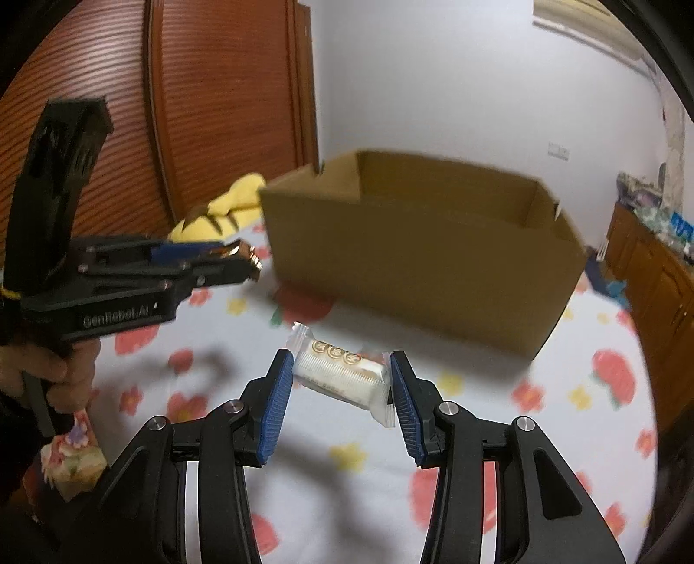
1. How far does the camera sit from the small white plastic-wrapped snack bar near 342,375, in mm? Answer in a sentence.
The small white plastic-wrapped snack bar near 342,375 sits 110 mm from the camera.
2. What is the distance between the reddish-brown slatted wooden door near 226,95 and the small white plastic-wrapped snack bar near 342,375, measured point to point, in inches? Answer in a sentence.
The actual distance between the reddish-brown slatted wooden door near 226,95 and the small white plastic-wrapped snack bar near 342,375 is close to 41.0 in.
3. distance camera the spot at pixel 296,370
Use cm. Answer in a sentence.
Relative to the camera, the spot at pixel 296,370 sits at a depth of 11.9 cm.
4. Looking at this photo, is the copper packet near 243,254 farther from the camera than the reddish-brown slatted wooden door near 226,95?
No.
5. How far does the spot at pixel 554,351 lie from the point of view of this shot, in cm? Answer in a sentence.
The spot at pixel 554,351 lies at roughly 20.5 cm from the camera.
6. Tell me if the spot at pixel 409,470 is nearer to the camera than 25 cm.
Yes.
